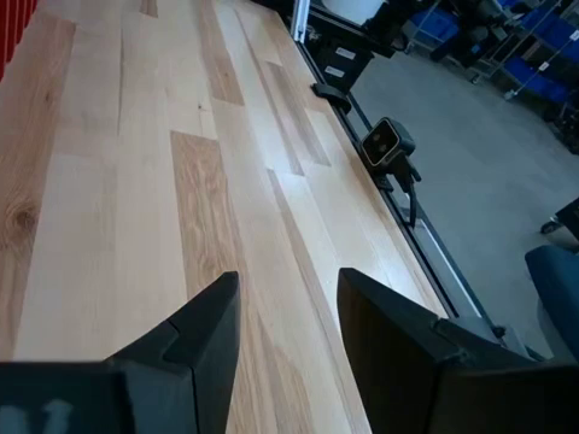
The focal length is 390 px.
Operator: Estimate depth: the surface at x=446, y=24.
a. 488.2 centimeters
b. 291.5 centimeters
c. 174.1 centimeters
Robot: a. 488.2 centimeters
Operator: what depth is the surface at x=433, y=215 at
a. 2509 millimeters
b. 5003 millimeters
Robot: a. 2509 millimeters
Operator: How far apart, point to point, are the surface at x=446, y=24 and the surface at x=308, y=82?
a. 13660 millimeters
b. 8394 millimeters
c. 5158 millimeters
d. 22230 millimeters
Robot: c. 5158 millimeters
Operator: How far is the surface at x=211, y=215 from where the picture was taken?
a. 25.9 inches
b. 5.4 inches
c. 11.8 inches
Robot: c. 11.8 inches
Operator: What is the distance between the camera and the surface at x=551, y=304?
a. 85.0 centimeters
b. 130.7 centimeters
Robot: b. 130.7 centimeters
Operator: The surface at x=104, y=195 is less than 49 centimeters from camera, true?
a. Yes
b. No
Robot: a. Yes
